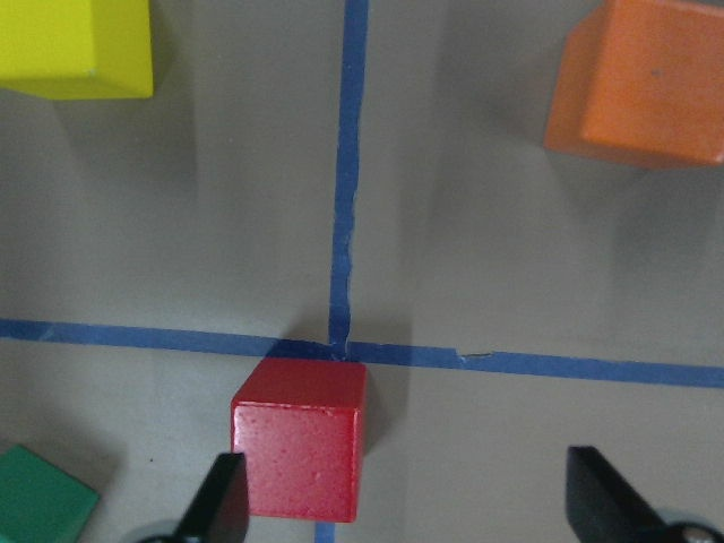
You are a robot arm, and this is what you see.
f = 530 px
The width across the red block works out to 5.0 centimetres.
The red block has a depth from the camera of 19.8 centimetres.
